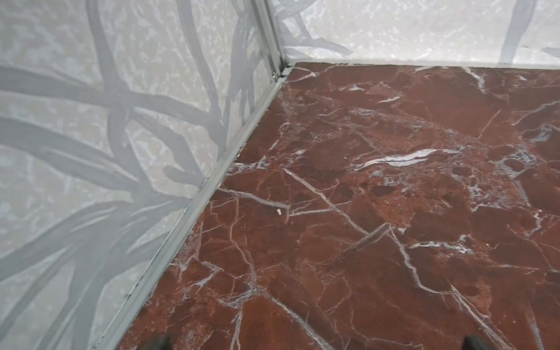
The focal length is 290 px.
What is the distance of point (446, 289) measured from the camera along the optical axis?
0.24 m

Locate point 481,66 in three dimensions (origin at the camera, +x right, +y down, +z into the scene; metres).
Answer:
(0.299, -0.151, 0.402)

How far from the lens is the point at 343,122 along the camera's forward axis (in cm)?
40.6

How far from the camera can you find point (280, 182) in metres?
0.37

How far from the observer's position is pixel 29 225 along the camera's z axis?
0.982ft

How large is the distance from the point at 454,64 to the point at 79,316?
0.57 m

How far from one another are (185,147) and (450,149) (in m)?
0.36

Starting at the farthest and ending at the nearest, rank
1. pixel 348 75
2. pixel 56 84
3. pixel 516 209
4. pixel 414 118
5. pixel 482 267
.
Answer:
1. pixel 348 75
2. pixel 414 118
3. pixel 56 84
4. pixel 516 209
5. pixel 482 267

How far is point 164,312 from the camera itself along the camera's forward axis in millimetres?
306

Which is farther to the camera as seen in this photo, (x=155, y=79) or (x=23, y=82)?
(x=155, y=79)

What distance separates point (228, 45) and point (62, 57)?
0.791ft

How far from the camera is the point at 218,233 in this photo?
0.35 meters

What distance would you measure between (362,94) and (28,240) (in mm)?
416

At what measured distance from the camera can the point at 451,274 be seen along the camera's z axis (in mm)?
242

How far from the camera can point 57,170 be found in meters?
0.31

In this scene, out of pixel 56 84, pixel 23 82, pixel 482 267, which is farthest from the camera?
pixel 56 84

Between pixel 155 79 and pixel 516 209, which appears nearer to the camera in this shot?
pixel 516 209

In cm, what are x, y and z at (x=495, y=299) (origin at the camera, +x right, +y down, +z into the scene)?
(18.3, 9.8, 22.0)

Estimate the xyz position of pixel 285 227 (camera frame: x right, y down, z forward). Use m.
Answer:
(0.008, 0.056, 0.327)

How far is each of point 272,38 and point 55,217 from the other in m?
0.41

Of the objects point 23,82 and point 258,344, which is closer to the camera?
point 258,344

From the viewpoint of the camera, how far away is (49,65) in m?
0.30

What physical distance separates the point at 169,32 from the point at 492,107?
0.42 meters
